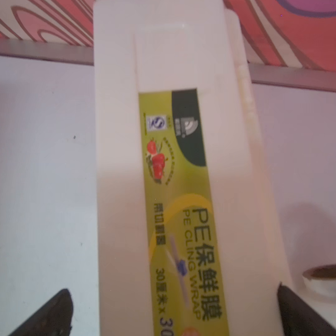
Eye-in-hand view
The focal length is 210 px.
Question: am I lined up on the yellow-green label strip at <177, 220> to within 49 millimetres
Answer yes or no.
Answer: yes

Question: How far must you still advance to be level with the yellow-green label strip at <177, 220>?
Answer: Something like 0.012 metres.

